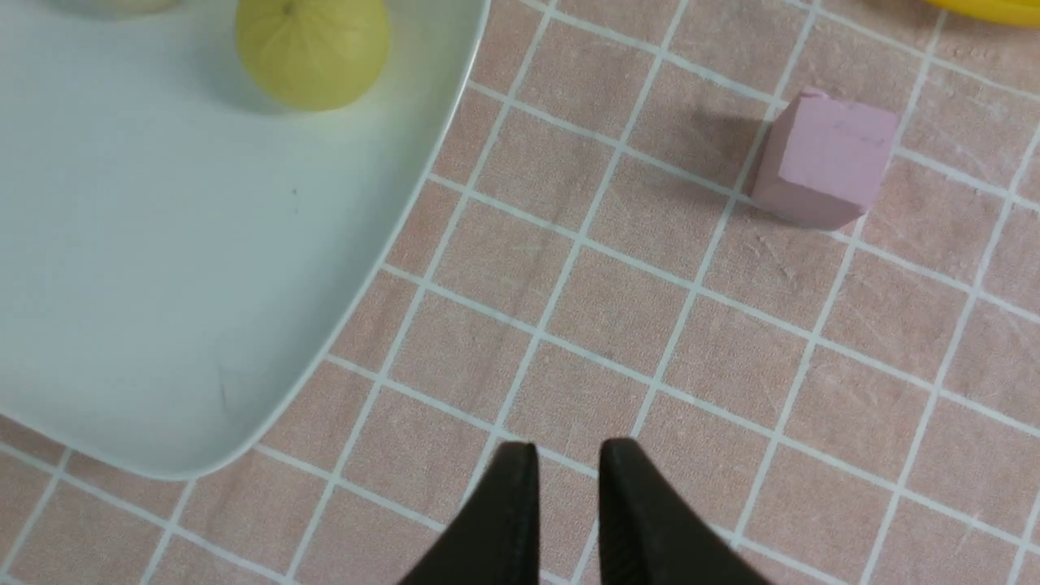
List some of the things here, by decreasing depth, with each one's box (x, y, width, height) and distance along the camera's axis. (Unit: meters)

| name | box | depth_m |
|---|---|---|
| white tray | [0, 0, 489, 479] | 0.282 |
| pink block | [752, 89, 147, 141] | 0.255 |
| yellow plastic object | [235, 0, 154, 110] | 0.251 |

